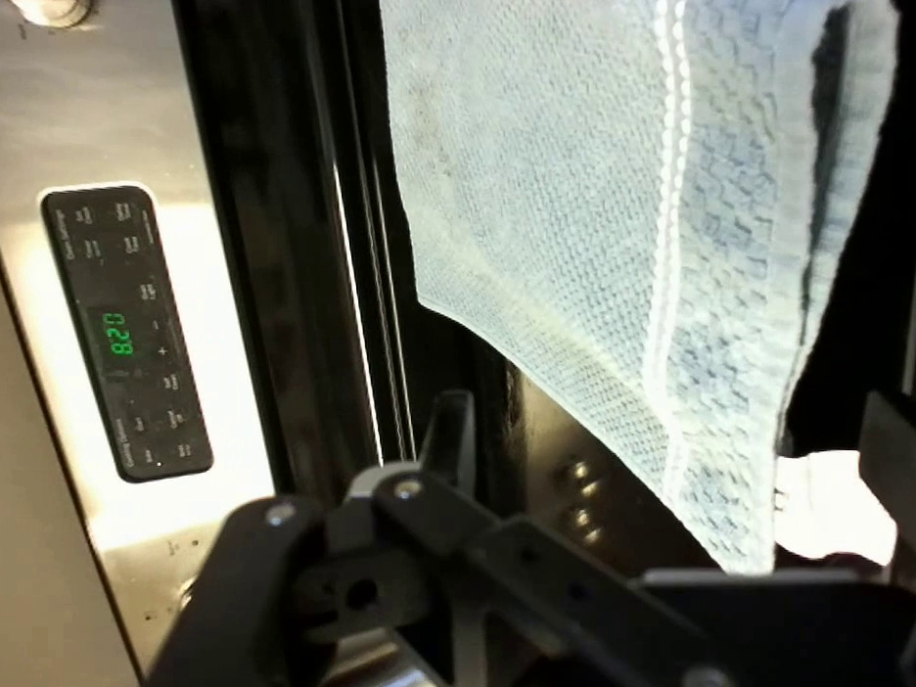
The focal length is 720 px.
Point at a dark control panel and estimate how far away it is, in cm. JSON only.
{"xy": [137, 295], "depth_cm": 56.9}
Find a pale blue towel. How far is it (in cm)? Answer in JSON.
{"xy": [572, 205], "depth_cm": 29.6}
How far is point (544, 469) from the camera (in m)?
0.793
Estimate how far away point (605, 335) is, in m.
0.286
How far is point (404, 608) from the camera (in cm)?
11.7
